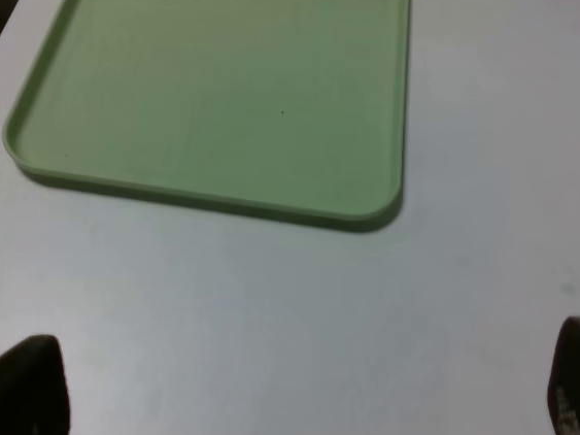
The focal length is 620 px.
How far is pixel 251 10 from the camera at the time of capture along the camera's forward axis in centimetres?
48.3

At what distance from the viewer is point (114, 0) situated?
476mm

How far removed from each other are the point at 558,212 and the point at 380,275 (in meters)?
0.129

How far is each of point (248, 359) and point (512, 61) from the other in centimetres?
30.2

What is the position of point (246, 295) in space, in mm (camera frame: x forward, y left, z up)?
(366, 25, -46)

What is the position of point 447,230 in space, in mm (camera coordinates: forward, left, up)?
(399, -100, -8)

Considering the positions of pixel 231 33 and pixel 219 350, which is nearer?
pixel 219 350

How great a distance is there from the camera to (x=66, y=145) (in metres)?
0.406

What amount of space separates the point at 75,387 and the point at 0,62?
0.243m

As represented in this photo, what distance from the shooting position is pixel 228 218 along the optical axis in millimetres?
391

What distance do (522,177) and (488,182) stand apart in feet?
0.078

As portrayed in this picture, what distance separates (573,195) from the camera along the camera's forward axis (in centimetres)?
41.9

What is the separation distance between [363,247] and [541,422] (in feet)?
0.444

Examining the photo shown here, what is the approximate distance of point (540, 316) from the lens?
0.375 metres

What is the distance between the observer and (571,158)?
1.421 ft

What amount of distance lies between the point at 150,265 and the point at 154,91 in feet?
0.438

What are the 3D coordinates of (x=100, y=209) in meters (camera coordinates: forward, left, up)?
(0.386, 0.117, 0.005)

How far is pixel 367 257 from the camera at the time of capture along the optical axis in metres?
0.386

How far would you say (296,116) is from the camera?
17.07 inches
